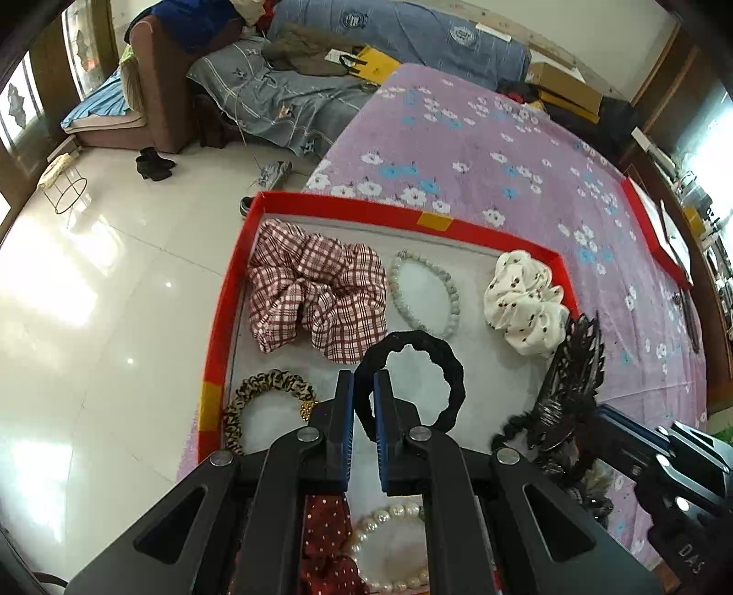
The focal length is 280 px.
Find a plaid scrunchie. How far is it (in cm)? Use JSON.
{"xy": [316, 289], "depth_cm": 14.2}
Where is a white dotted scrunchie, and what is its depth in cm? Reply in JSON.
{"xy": [527, 302], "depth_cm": 16.4}
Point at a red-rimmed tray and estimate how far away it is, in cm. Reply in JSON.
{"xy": [220, 311], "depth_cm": 13.5}
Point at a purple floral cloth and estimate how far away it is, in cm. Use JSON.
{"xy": [481, 151], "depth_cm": 31.0}
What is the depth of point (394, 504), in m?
0.13
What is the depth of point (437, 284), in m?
0.20
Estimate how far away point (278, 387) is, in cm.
14.2
